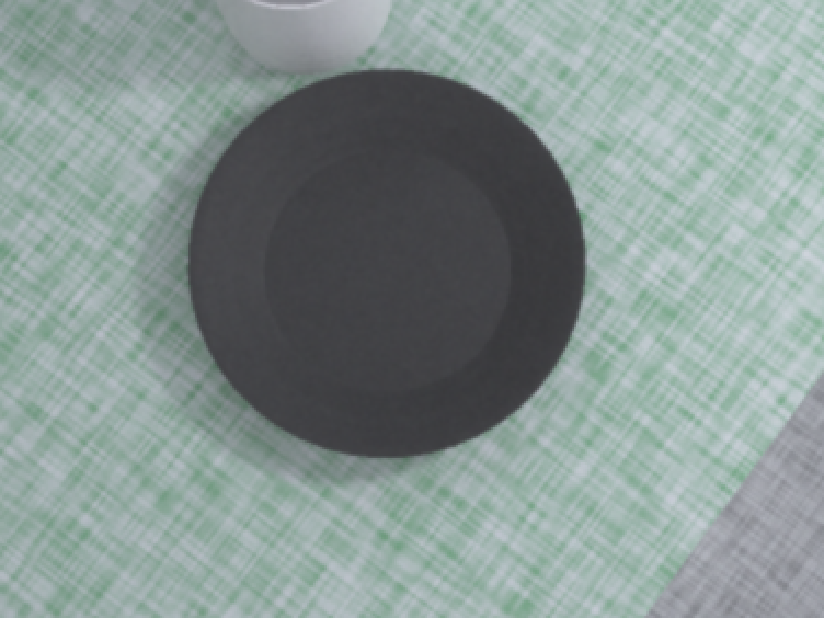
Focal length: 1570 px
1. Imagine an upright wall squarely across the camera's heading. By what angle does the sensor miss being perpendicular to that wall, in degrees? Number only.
12
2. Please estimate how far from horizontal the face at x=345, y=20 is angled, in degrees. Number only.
88
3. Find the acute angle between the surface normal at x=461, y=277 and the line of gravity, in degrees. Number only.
0
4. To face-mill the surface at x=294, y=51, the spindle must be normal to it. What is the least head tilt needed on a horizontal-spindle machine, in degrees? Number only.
3
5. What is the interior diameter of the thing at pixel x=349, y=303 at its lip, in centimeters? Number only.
18.6
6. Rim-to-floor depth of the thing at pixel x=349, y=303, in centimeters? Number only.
1.8
